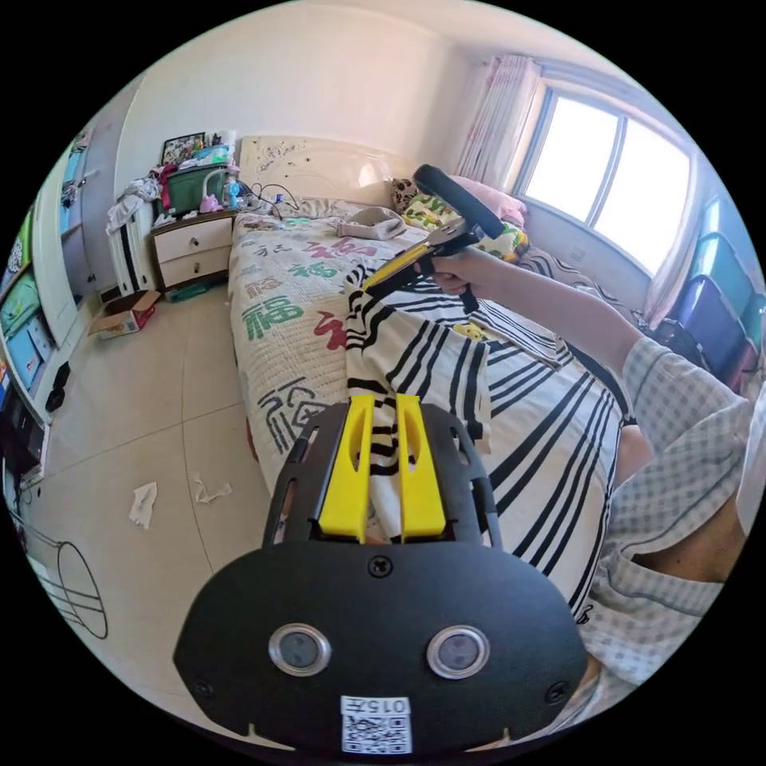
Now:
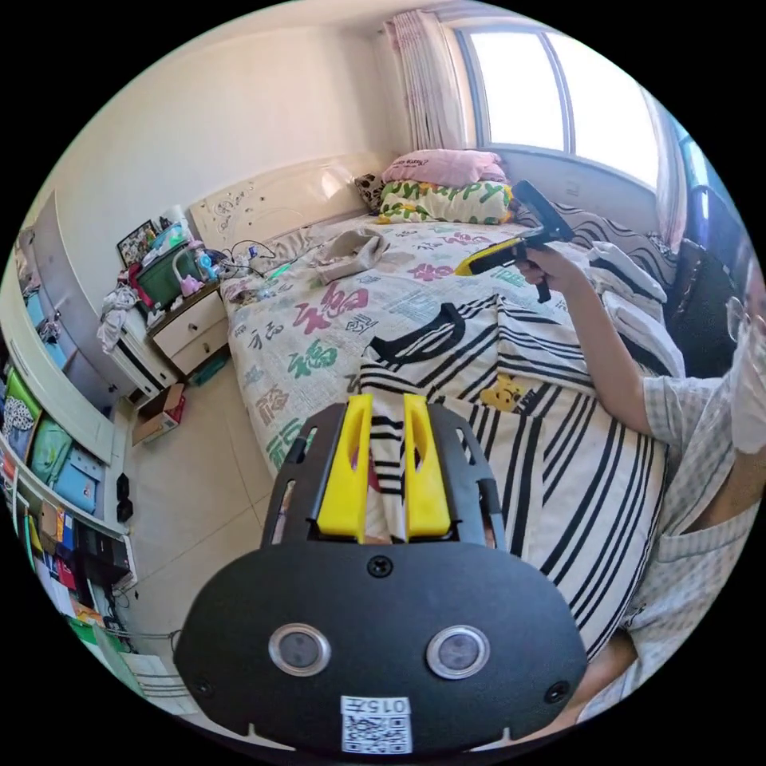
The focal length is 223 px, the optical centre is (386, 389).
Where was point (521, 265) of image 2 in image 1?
moved
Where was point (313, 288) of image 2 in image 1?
[328, 236]
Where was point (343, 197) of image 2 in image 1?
[375, 190]
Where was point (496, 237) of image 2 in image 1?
hidden
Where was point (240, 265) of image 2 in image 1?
[264, 204]
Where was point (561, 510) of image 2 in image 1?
[521, 425]
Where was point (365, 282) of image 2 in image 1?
[375, 245]
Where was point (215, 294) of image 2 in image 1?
[229, 220]
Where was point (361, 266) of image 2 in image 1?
[376, 235]
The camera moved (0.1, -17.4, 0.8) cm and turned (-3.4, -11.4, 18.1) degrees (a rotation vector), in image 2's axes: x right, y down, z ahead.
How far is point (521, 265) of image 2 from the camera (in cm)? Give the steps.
Match in image 1: it moved, so can't triangulate
Estimated depth ≈ 27.0 cm
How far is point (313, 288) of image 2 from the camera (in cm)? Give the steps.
Match in image 1: (328, 236)
Lens distortion: too large to triangulate
Estimated depth ≈ 65.6 cm
